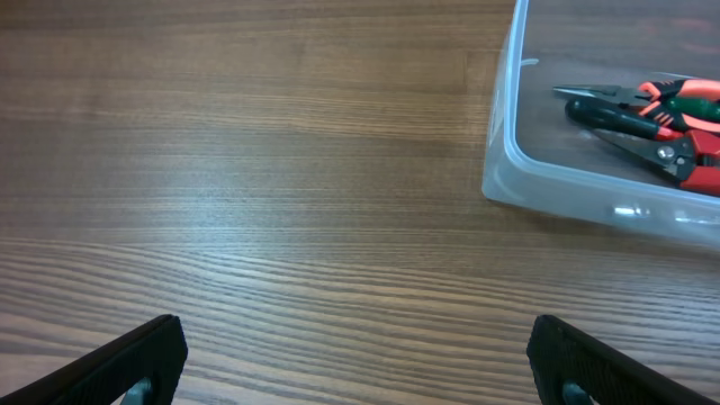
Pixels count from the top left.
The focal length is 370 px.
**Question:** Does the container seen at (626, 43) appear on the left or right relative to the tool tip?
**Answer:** Right.

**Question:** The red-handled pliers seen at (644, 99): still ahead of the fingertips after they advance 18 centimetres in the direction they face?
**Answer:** Yes.

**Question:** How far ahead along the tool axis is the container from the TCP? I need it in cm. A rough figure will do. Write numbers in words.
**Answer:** Thirty-two centimetres.

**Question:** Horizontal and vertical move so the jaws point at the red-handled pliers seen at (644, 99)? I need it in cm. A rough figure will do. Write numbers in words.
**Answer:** Twenty-five centimetres right, then one centimetre up.

